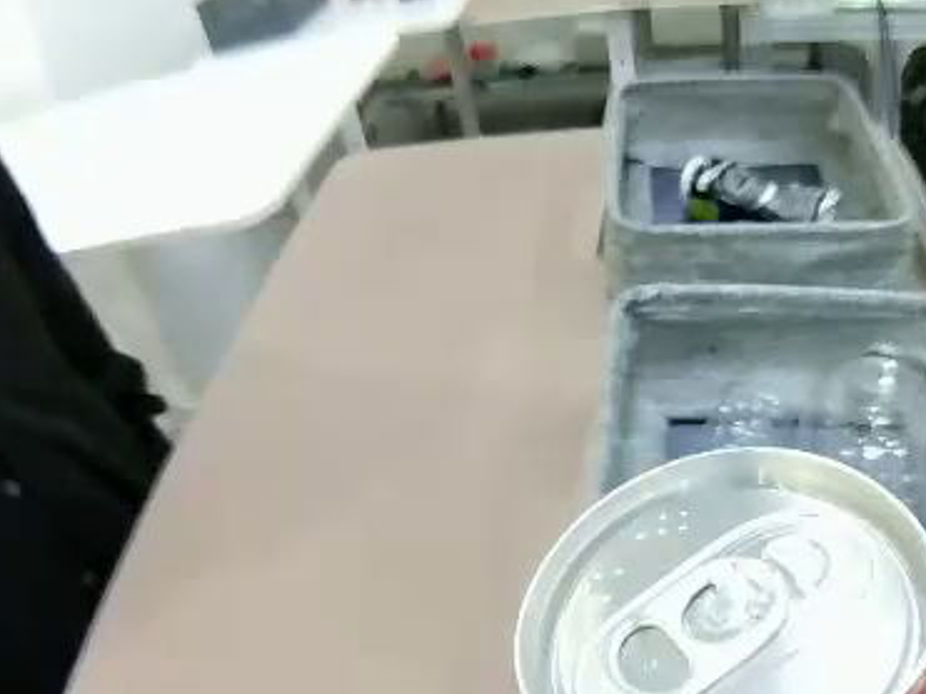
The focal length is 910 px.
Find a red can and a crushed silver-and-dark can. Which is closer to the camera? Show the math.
Red can: pixel (730, 627), depth ~ 9.8 cm
Crushed silver-and-dark can: pixel (725, 190), depth ~ 71.1 cm
Depths: 9.8 < 71.1
Closer to the camera: red can
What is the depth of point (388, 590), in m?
0.526
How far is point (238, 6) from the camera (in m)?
1.571
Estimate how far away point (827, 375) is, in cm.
57.2
